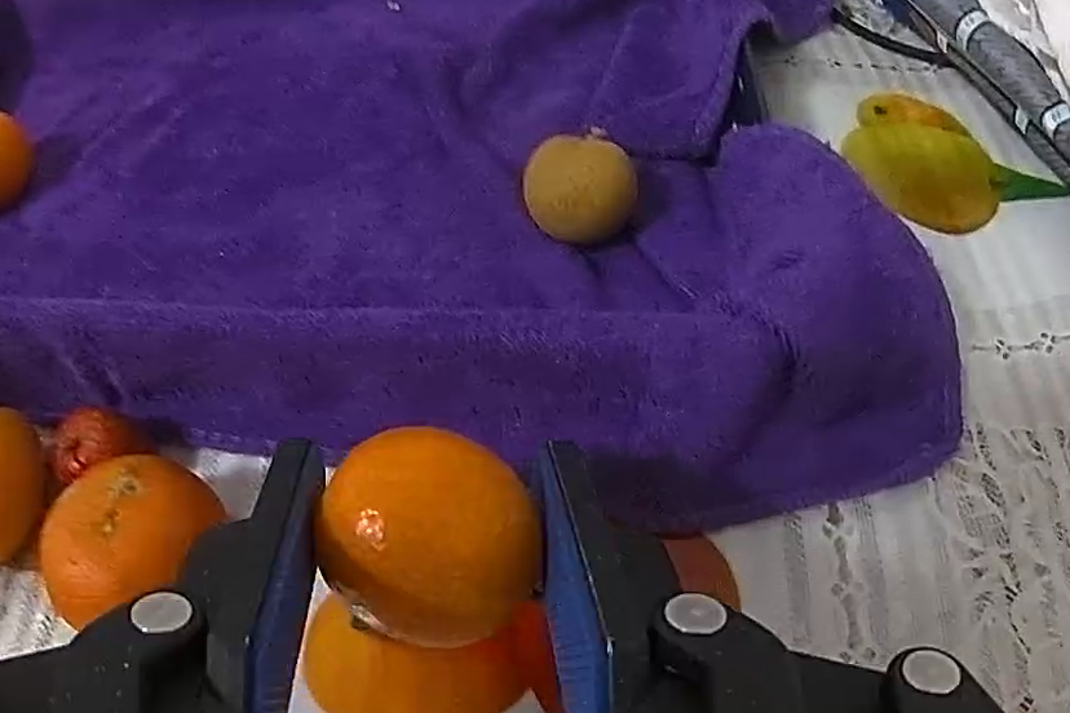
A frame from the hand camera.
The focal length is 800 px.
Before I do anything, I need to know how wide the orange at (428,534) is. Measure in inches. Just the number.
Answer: 1.2
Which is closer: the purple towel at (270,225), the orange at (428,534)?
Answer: orange
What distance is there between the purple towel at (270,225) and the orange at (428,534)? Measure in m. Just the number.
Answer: 0.141
